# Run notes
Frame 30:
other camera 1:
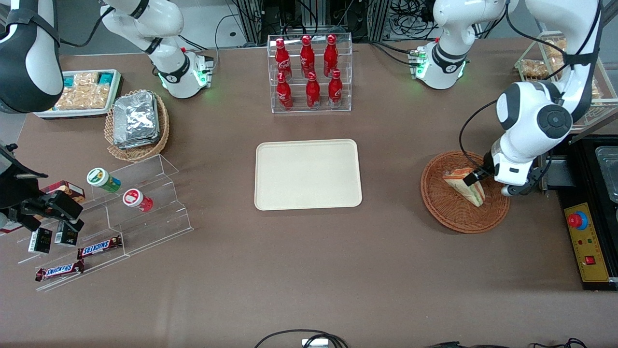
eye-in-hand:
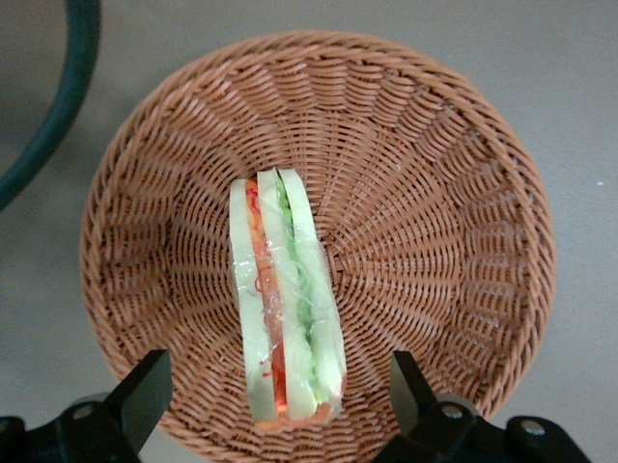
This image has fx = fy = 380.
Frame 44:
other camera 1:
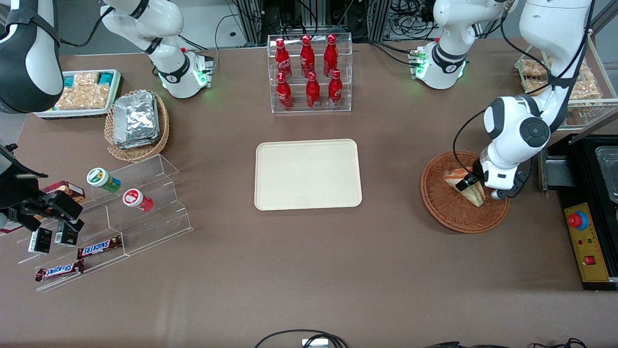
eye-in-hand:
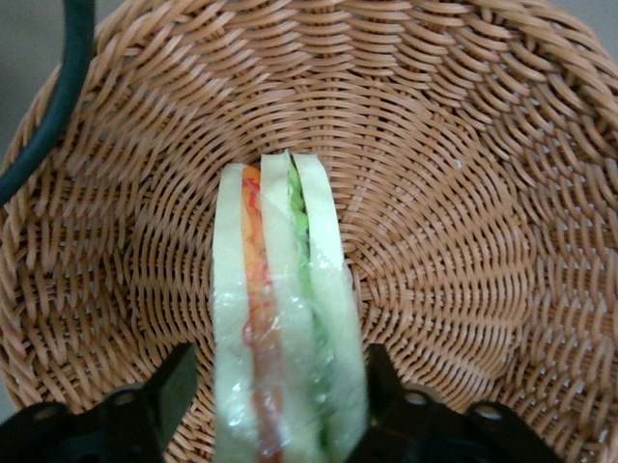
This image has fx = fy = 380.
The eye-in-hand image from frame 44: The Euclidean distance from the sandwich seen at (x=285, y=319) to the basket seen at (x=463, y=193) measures 11.4 centimetres.
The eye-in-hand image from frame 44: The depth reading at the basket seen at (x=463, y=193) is 18.6 centimetres.
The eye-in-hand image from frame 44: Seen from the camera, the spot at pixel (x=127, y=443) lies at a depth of 8.6 centimetres.
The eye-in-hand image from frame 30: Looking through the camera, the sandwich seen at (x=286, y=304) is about 19.1 centimetres away.
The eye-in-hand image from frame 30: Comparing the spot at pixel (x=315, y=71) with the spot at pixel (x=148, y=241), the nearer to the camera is the spot at pixel (x=315, y=71).
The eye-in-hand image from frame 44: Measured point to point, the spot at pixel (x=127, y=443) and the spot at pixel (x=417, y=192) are 15.5 centimetres apart.
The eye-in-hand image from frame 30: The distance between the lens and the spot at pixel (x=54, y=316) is 30.1 centimetres.
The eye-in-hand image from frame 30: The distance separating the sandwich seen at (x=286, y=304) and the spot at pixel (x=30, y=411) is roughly 28.4 centimetres.
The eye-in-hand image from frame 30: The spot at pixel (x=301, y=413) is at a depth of 17.0 centimetres.
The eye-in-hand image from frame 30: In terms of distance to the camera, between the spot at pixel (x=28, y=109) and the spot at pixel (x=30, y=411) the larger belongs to the spot at pixel (x=30, y=411).
